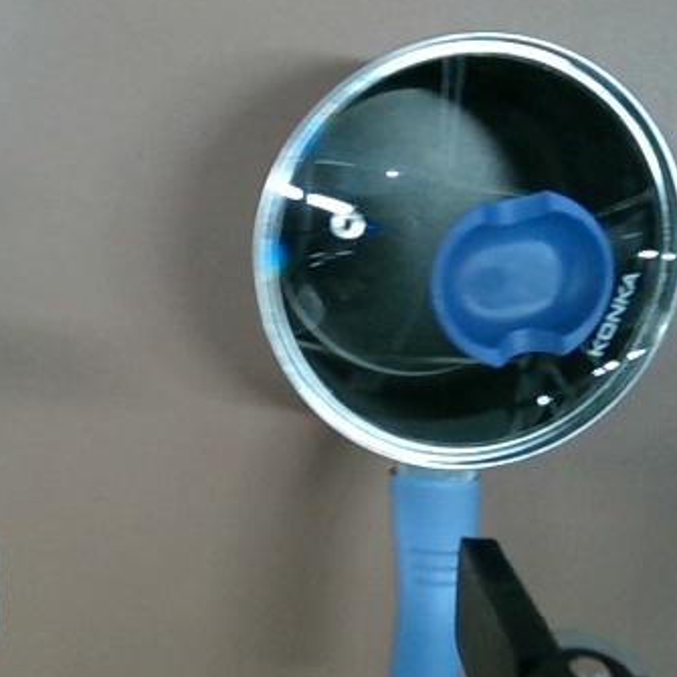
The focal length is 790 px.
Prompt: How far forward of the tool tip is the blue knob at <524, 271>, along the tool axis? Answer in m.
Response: 0.104

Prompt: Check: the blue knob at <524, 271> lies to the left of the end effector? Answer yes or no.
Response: no

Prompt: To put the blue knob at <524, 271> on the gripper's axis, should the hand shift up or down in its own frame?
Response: up

